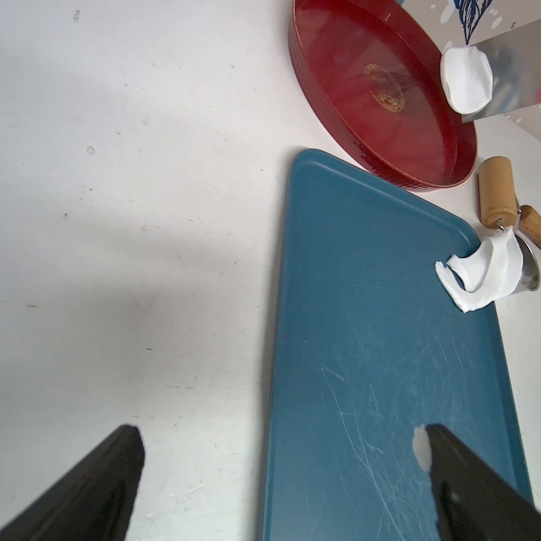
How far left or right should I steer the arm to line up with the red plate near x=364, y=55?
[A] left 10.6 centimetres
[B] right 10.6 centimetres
[B]
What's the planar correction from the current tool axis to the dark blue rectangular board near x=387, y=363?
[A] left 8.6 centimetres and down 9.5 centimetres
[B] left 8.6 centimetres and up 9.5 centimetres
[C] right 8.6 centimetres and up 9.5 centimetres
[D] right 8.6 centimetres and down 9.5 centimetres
[D]
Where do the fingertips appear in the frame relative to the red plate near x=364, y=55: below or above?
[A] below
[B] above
[A]
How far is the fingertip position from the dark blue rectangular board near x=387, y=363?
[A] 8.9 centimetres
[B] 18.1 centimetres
[B]
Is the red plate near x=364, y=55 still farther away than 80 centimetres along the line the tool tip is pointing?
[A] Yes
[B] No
[B]
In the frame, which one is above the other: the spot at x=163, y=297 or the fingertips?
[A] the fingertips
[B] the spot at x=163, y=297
[B]
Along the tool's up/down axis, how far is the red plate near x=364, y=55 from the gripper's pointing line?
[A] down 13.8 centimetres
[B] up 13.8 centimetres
[B]
